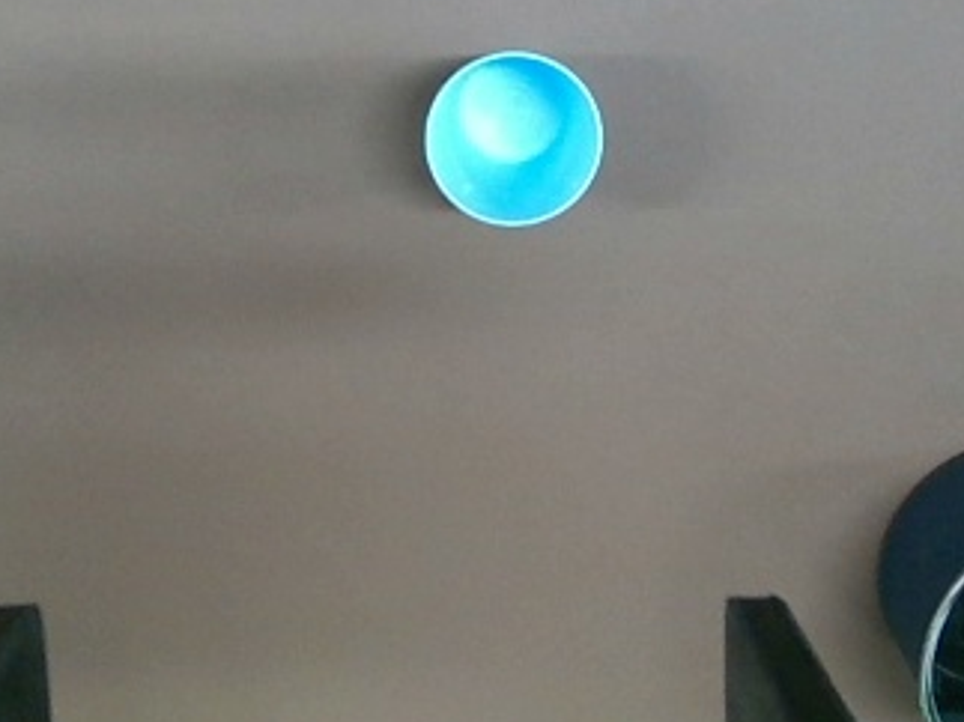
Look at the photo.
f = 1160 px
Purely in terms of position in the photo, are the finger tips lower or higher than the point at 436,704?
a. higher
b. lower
a
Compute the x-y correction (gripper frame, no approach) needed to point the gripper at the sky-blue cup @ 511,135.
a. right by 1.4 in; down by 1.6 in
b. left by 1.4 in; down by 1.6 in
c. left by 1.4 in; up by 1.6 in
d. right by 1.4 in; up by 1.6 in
d
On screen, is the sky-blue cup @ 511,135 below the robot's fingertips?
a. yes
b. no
b
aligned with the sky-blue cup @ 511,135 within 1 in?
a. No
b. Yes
a
